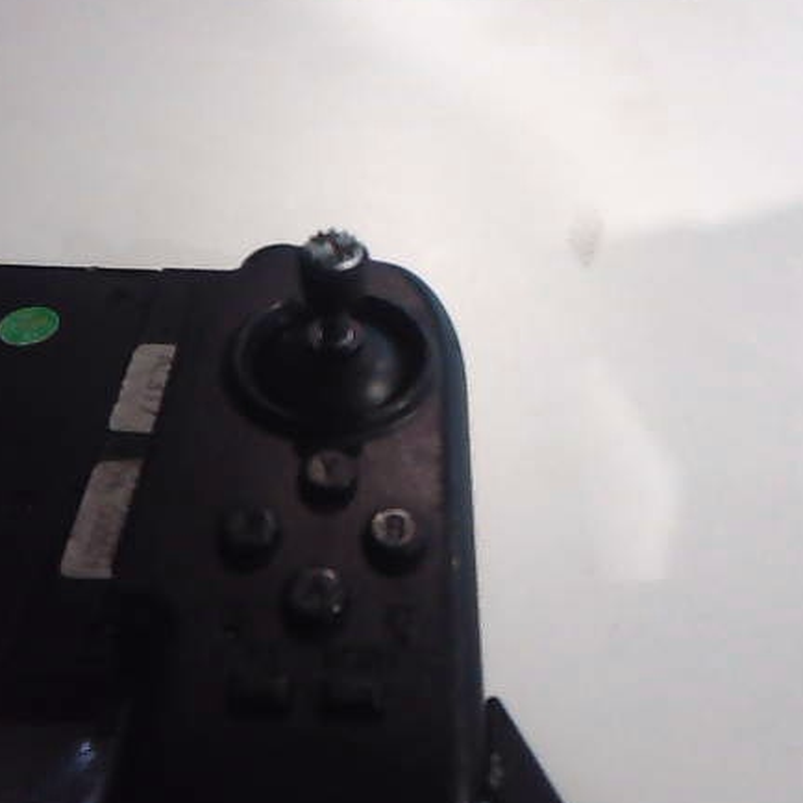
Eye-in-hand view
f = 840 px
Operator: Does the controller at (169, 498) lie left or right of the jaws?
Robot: Left.
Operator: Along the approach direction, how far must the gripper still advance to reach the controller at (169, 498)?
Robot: 2.6cm.
